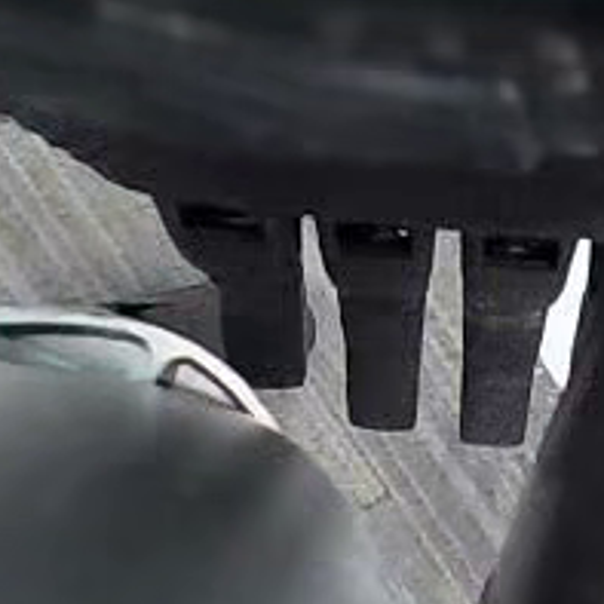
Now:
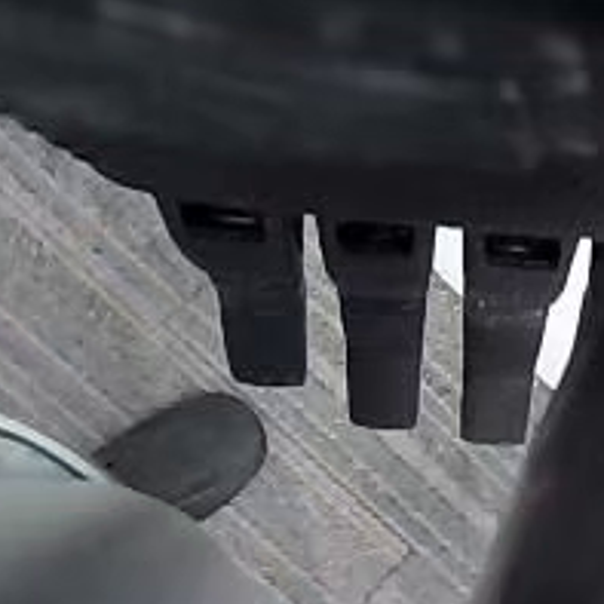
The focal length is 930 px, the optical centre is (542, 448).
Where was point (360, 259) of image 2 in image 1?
on the gripper
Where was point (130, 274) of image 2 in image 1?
hidden
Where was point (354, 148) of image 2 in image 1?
on the gripper
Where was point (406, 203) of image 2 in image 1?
on the gripper
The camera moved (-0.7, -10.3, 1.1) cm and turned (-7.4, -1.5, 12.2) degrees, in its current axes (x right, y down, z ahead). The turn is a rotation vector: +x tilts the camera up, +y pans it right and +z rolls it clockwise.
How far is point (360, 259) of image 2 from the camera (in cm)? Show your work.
Same point in image 1: it moves with the camera, so can't triangulate
Depth ~ 11.6 cm
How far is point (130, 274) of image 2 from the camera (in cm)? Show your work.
Same point in image 1: hidden, so can't triangulate
Depth ~ 60.9 cm
